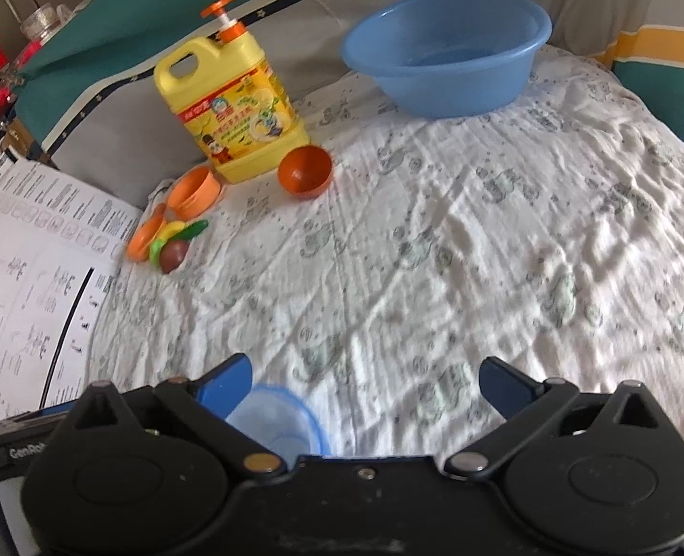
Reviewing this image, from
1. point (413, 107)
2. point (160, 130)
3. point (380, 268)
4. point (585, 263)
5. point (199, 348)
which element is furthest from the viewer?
point (160, 130)

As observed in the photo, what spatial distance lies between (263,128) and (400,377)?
37.1 cm

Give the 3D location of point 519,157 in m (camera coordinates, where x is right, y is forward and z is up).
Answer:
(0.176, 0.306, 0.121)

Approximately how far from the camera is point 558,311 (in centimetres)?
21.2

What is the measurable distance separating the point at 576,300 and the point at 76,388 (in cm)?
67.9

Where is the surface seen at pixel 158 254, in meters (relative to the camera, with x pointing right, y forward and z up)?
(-0.276, 0.477, 0.035)

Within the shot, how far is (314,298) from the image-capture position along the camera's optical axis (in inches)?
12.67

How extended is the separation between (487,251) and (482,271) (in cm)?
2.1

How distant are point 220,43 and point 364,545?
518 millimetres

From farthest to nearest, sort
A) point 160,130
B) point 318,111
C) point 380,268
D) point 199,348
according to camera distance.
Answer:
point 160,130 → point 318,111 → point 199,348 → point 380,268

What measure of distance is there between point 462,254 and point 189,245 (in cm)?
38.2

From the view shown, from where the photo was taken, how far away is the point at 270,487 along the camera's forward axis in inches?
2.02

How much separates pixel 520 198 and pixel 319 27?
1.442ft

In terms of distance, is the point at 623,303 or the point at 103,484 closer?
the point at 103,484

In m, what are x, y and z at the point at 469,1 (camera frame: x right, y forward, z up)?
(0.183, 0.382, 0.416)

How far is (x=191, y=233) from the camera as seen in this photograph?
0.479 metres

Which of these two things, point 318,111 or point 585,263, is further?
point 318,111

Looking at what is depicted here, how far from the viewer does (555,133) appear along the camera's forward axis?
30.1cm

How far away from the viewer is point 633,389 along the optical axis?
6.5 centimetres

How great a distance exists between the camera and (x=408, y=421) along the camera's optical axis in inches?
8.76

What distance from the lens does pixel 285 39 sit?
0.489m

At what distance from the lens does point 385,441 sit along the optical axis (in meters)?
0.221
